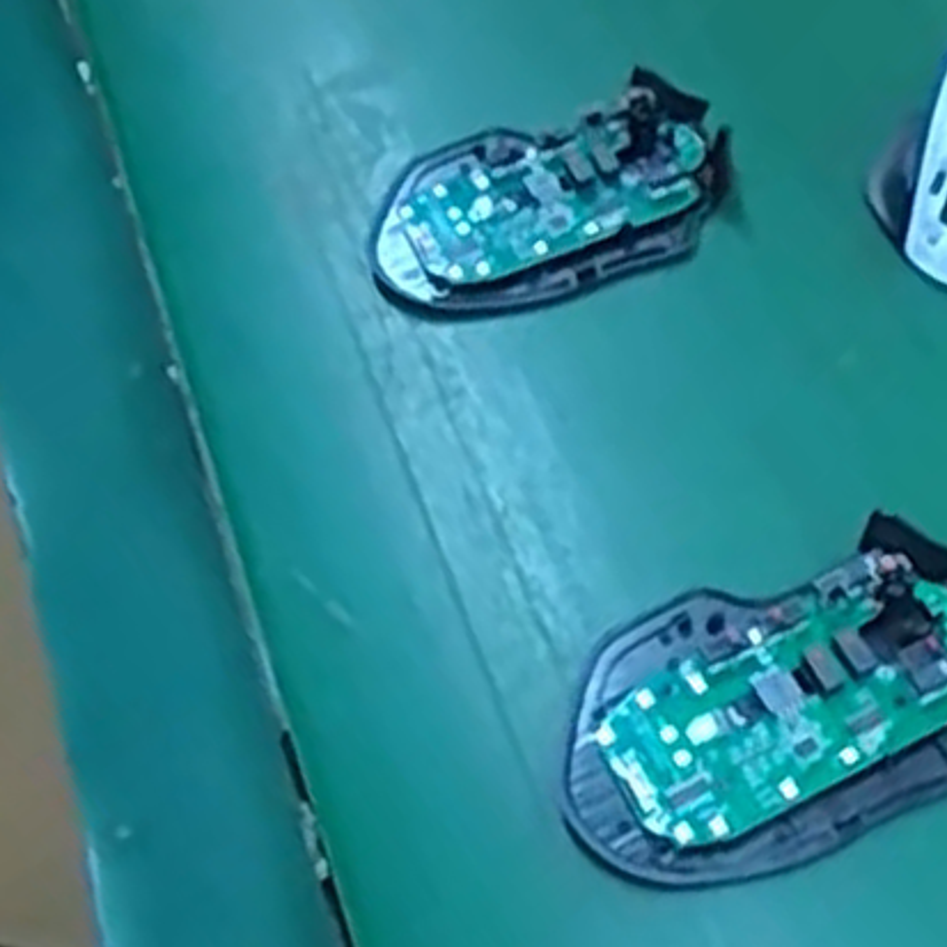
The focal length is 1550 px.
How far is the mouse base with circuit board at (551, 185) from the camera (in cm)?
48.0
